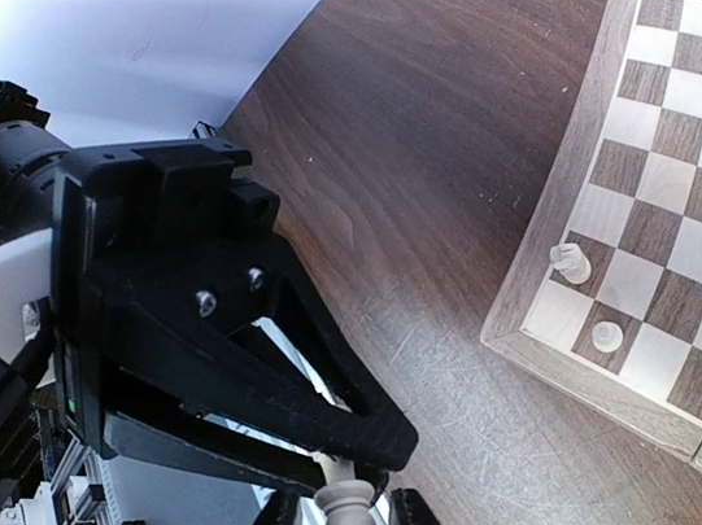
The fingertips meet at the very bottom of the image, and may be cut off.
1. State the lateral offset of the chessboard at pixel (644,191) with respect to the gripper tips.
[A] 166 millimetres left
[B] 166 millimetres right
B
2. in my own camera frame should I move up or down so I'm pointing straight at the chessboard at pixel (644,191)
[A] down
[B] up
B
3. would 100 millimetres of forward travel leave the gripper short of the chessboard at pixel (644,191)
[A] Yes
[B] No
A
